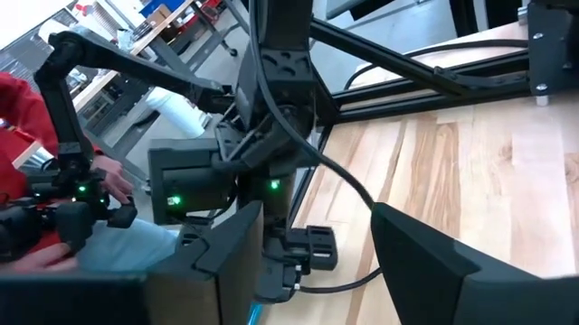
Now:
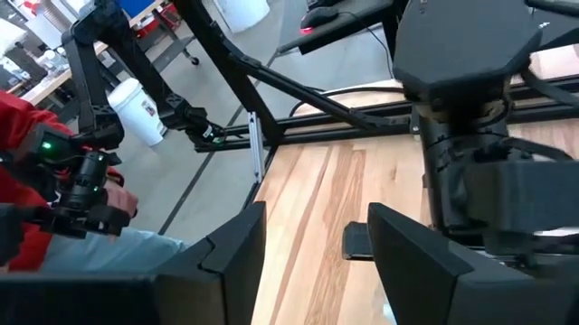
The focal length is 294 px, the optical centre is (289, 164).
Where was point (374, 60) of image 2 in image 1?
[427, 35]
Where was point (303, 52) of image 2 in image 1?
[356, 17]
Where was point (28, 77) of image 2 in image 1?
[85, 78]
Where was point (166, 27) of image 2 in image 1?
[206, 21]
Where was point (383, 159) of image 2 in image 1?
[486, 133]
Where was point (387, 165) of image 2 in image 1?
[495, 141]
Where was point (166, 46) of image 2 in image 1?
[205, 40]
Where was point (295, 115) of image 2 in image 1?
[351, 87]
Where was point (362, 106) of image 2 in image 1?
[444, 67]
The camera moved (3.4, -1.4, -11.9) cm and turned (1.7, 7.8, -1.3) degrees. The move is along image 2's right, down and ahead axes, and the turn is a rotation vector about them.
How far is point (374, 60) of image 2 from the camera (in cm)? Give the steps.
In image 1: (427, 35)
Lens distortion: small
Without the rotation = (427, 35) rotated by (-1.7, -7.8, 1.3) degrees = (382, 54)
Disparity in x = 382 - 374 = 8 px, too small to triangulate
Estimated depth: about 230.4 cm
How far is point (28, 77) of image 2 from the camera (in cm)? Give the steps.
In image 1: (85, 78)
Lens distortion: small
Without the rotation = (85, 78) rotated by (-1.7, -7.8, 1.3) degrees = (24, 73)
Disparity in x = 24 - 28 = -4 px, too small to triangulate
Estimated depth: about 269.5 cm
